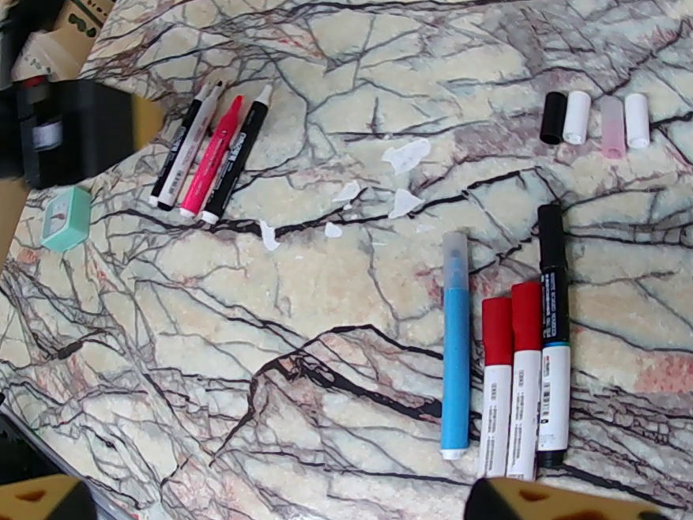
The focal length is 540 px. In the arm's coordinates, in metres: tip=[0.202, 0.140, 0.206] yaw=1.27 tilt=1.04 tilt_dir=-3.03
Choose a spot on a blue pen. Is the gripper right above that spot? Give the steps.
Blue pen: at (456, 245)
Spot straight below the gripper: (507, 437)
Offset right in the image ≈ -0.022 m
Offset up in the image ≈ 0.116 m
Image right, in the arm's axes = (cos(yaw), sin(yaw)) = (cos(1.27), sin(1.27)) = (0.296, 0.955)
Image up, in the arm's axes = (-sin(yaw), cos(yaw)) = (-0.955, 0.296)
Move = offset right * image right + offset up * image up = -0.022 * (0.296, 0.955) + 0.116 * (-0.955, 0.296) = (-0.117, 0.013) m
Goal = tip + move = (0.202, 0.140) + (-0.117, 0.013) = (0.085, 0.153) m
Distance to move = sqrt((-0.117)^2 + 0.013^2) = 0.118 m
Lined up (within 0.02 m)? 0.118 >= 0.02, so no
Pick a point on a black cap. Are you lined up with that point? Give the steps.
Black cap: at (554, 110)
Spot straight below the gripper: (507, 437)
Offset right in the image ≈ 0.058 m
Offset up in the image ≈ 0.184 m
Image right, in the arm's axes = (cos(yaw), sin(yaw)) = (cos(1.27), sin(1.27)) = (0.296, 0.955)
Image up, in the arm's axes = (-sin(yaw), cos(yaw)) = (-0.955, 0.296)
Move = offset right * image right + offset up * image up = 0.058 * (0.296, 0.955) + 0.184 * (-0.955, 0.296) = (-0.159, 0.110) m
Goal = tip + move = (0.202, 0.140) + (-0.159, 0.110) = (0.043, 0.250) m
Distance to move = sqrt((-0.159)^2 + 0.110^2) = 0.193 m
Lined up (within 0.02 m)? 0.193 >= 0.02, so no
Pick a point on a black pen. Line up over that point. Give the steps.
Black pen: at (238, 155)
Spot straight below the gripper: (507, 437)
Offset right in the image ≈ -0.193 m
Offset up in the image ≈ 0.237 m
Image right, in the arm's axes = (cos(yaw), sin(yaw)) = (cos(1.27), sin(1.27)) = (0.296, 0.955)
Image up, in the arm's axes = (-sin(yaw), cos(yaw)) = (-0.955, 0.296)
Move = offset right * image right + offset up * image up = -0.193 * (0.296, 0.955) + 0.237 * (-0.955, 0.296) = (-0.283, -0.114) m
Goal = tip + move = (0.202, 0.140) + (-0.283, -0.114) = (-0.081, 0.026) m
Distance to move = sqrt((-0.283)^2 + (-0.114)^2) = 0.305 m
Lined up to begin with (within 0.02 m)? 0.305 >= 0.02, so no
